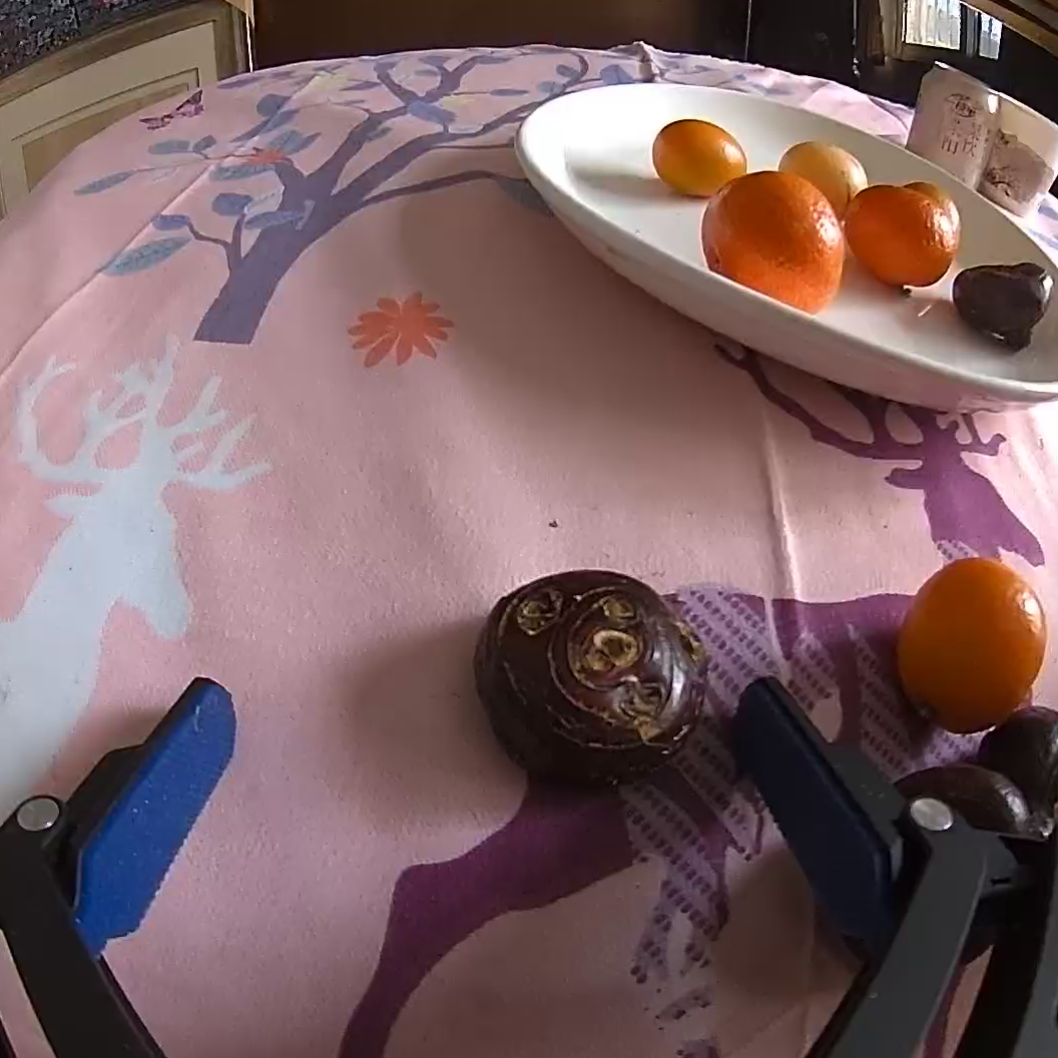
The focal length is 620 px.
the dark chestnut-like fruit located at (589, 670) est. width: 1.6 inches
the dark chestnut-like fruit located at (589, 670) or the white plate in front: the dark chestnut-like fruit
